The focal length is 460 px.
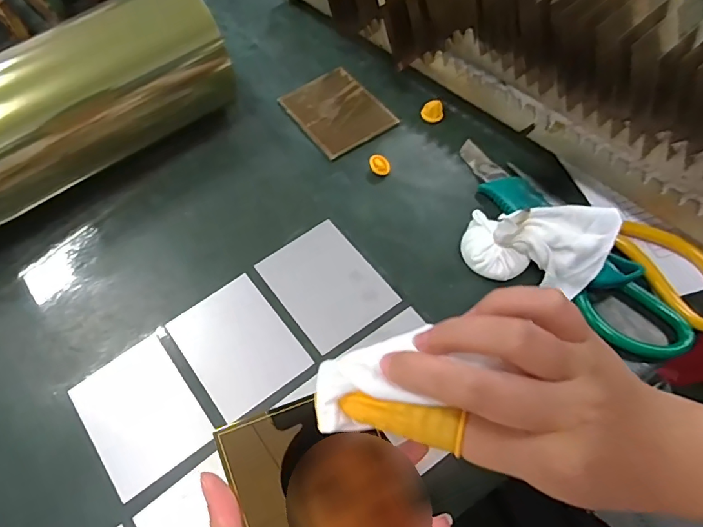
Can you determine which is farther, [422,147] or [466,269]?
[422,147]

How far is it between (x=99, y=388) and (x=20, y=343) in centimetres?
8.0

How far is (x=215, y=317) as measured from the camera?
1.194ft

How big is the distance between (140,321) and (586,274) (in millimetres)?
345

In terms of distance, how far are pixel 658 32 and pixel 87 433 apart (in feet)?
1.850

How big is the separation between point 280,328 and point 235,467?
0.515 feet

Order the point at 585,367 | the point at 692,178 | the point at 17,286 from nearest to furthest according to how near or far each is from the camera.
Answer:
the point at 585,367, the point at 17,286, the point at 692,178

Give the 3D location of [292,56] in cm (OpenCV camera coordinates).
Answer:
(-7.1, -23.1, 52.9)

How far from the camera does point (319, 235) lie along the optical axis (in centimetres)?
40.8

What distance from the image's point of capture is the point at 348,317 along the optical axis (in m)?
0.373

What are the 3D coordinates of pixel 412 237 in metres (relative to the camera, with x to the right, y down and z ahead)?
(0.049, -0.022, 0.415)

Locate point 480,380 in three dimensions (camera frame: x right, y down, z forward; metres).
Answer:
(0.048, 0.046, 0.187)

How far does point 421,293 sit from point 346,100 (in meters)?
0.227

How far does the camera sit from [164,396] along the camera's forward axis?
33.4cm

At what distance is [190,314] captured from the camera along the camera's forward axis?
1.190 ft

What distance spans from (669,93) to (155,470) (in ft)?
1.494

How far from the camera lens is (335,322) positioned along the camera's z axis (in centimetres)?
37.1

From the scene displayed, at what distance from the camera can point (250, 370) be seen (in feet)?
1.141

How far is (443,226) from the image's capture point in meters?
0.419

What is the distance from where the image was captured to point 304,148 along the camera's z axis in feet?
1.502

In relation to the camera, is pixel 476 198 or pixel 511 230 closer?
pixel 511 230

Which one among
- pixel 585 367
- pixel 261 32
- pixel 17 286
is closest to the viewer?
pixel 585 367
